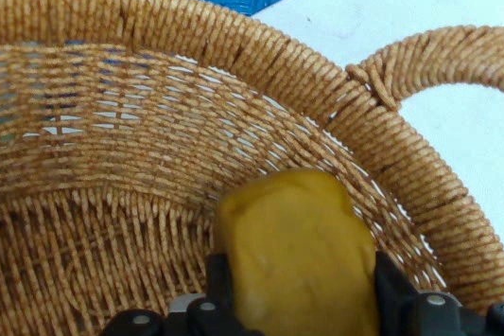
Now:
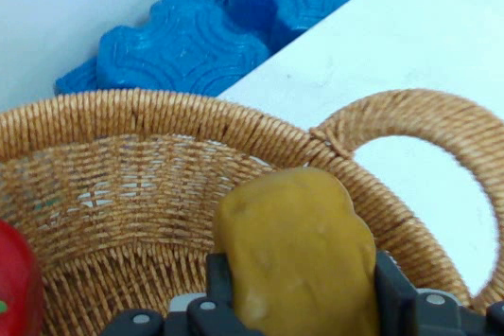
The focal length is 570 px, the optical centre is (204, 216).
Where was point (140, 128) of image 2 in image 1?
[128, 36]
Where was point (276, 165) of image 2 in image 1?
[296, 110]
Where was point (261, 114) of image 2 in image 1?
[288, 39]
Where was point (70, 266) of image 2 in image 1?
[19, 205]
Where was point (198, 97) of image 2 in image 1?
[208, 4]
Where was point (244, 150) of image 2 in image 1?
[258, 85]
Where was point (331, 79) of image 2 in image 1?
[358, 31]
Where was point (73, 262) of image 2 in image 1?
[23, 200]
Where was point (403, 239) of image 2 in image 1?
[450, 223]
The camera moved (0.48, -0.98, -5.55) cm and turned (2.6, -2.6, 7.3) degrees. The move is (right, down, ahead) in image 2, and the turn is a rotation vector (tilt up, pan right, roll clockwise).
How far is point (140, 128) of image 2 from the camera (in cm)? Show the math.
Match in image 1: (128, 36)
Lens distortion: small
Without the rotation = (128, 36) rotated by (-2.6, 2.6, -7.3) degrees = (135, 74)
Shift in y = 74 - 128 = -54 px
Pixels from centre = 74 - 216 = -142 px
Depth = (focal length * move down - pixels from centre * move ahead) / shift = (570 * (-0.98) - (-142) * (-5.55)) / (-54) = (-558.6 - 788.1) / (-54) = -1346.7 / (-54) = 24.9 cm
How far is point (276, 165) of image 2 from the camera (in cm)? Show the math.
Match in image 1: (296, 110)
Lens distortion: small
Without the rotation = (296, 110) rotated by (-2.6, 2.6, -7.3) degrees = (309, 123)
Shift in y = 123 - 165 = -42 px
Pixels from centre = 123 - 216 = -93 px
Depth = (focal length * move down - pixels from centre * move ahead) / shift = (570 * (-0.98) - (-93) * (-5.55)) / (-42) = (-558.6 - 516.15) / (-42) = -1074.75 / (-42) = 25.6 cm
